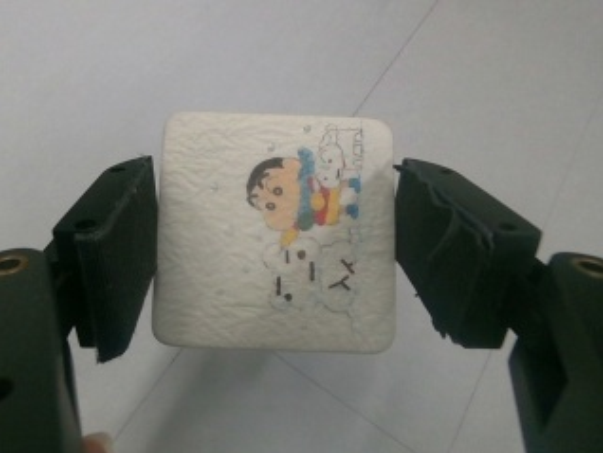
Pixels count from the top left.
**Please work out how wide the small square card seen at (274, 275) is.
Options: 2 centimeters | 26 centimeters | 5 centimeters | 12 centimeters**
5 centimeters

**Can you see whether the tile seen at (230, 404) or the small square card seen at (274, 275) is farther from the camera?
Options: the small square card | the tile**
the tile

